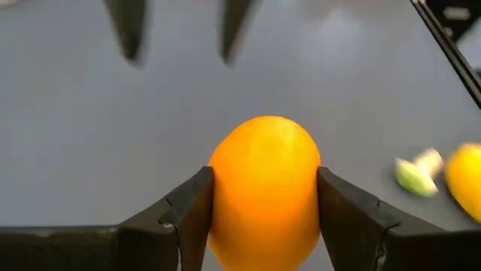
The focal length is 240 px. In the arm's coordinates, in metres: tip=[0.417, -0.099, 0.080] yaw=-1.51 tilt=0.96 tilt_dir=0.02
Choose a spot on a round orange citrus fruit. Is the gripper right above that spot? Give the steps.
Round orange citrus fruit: pixel (264, 187)
Where the gripper would land: (265, 180)
Offset right in the picture ≈ -0.004 m
Offset up in the picture ≈ -0.013 m
Picture right, in the arm's axes = (cos(yaw), sin(yaw)) = (cos(-1.51), sin(-1.51)) = (0.061, -0.998)
Picture up, in the arm's axes = (-sin(yaw), cos(yaw)) = (0.998, 0.061)
Move = offset right * picture right + offset up * picture up = -0.004 * (0.061, -0.998) + (-0.013) * (0.998, 0.061) = (-0.013, 0.003) m
New position = tip + move = (0.417, -0.099) + (-0.013, 0.003) = (0.404, -0.096) m
Length of the move = sqrt((-0.013)^2 + 0.003^2) = 0.013 m
Lined up (within 0.02 m)? 0.013 < 0.02, so yes
